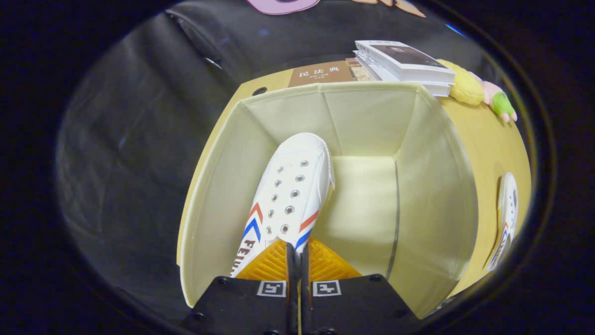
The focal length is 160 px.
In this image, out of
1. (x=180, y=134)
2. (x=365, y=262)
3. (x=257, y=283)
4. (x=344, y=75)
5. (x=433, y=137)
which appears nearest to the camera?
(x=257, y=283)

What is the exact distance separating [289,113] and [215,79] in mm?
690

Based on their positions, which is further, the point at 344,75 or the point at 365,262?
the point at 344,75

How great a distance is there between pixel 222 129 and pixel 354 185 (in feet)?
0.66

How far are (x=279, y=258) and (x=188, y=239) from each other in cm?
8.6

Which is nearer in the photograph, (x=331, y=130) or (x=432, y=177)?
(x=432, y=177)

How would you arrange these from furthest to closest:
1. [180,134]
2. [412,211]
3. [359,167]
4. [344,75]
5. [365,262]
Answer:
[180,134] > [344,75] > [359,167] > [365,262] > [412,211]

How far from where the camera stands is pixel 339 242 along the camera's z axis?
21.1cm

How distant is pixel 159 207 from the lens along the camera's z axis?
0.44m

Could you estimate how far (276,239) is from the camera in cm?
12.3

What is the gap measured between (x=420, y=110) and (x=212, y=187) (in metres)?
0.22

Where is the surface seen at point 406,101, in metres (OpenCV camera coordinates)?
(0.106, -0.076, 0.122)

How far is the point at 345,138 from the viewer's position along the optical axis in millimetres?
212

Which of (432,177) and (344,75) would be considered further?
(344,75)

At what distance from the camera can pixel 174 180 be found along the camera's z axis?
517 millimetres

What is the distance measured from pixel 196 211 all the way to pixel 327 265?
0.12 m

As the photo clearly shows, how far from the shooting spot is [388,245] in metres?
0.18

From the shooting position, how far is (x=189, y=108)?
53.9 cm

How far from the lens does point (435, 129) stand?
0.314 ft

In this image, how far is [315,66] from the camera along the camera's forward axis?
419 mm

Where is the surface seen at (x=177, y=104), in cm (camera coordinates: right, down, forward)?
(-48.4, -30.1, 48.6)

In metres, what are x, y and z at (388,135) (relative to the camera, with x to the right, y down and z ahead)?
(0.115, -0.048, 0.183)

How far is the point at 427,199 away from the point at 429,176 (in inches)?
0.98
